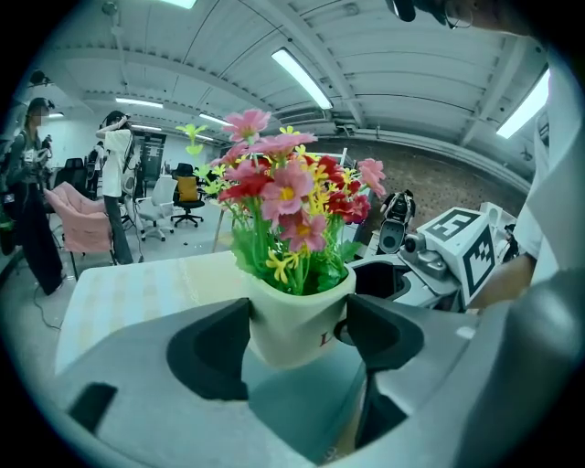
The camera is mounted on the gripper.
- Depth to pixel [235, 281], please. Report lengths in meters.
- 0.325 meters.
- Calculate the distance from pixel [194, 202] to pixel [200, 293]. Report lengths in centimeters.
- 278.2 centimeters.
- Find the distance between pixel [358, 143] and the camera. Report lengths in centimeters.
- 266.4 centimeters.
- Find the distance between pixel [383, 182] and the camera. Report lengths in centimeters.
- 247.4 centimeters.
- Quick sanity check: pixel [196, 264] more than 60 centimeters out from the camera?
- No.
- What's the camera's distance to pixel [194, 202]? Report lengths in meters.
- 2.283 meters.
